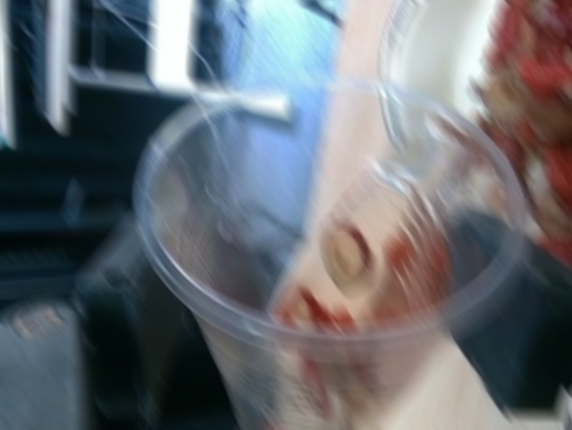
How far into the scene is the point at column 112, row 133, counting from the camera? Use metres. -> Roughly 1.91 meters
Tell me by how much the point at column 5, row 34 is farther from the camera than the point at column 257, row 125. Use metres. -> Roughly 1.28 meters
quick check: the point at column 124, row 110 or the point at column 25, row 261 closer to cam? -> The point at column 25, row 261
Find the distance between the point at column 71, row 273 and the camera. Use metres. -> Roughly 1.27 meters
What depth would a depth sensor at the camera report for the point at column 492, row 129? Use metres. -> Roughly 0.17 meters
